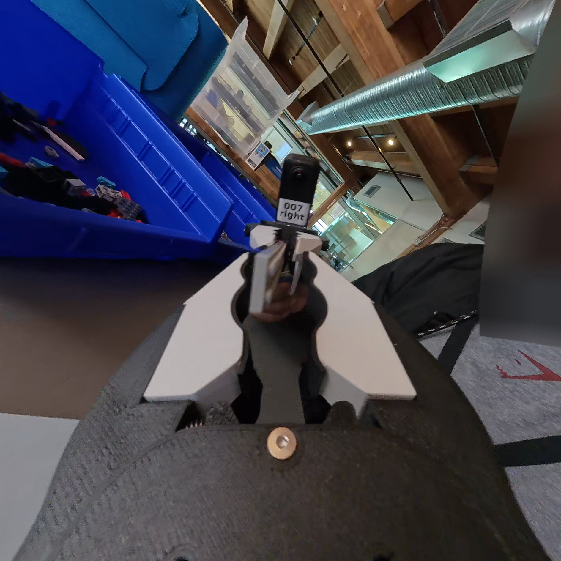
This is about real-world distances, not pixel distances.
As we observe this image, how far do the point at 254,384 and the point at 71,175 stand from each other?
11.05 inches

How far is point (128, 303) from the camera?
7.91 inches

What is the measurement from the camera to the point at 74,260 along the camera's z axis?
192 millimetres

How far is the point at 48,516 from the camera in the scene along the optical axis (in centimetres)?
4.4

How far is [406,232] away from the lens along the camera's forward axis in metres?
4.94

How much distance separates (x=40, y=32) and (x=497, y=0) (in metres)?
2.50

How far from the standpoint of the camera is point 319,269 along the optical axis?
0.378 ft

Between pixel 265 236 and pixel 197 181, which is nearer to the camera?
pixel 265 236

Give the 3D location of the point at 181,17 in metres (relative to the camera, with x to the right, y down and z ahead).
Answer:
(-0.150, -0.401, 0.368)

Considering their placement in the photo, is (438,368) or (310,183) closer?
(438,368)

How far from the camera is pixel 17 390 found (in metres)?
0.12

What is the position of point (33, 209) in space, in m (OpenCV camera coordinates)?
(-0.135, -0.039, 0.131)

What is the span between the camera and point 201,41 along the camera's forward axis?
39.4cm

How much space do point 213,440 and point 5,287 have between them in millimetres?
177

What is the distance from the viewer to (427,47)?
300.4 cm

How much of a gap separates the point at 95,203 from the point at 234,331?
257 mm

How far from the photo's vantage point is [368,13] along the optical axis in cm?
280.3

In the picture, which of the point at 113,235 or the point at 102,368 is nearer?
the point at 102,368

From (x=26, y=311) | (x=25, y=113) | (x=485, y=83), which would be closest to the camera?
(x=26, y=311)

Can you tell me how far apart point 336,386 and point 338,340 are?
0.01 meters

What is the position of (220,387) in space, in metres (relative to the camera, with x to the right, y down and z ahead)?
(-0.017, 0.030, 0.066)

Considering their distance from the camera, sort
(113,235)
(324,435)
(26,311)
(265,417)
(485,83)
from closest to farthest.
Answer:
(324,435) < (26,311) < (113,235) < (265,417) < (485,83)

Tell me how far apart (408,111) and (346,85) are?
2.90 metres
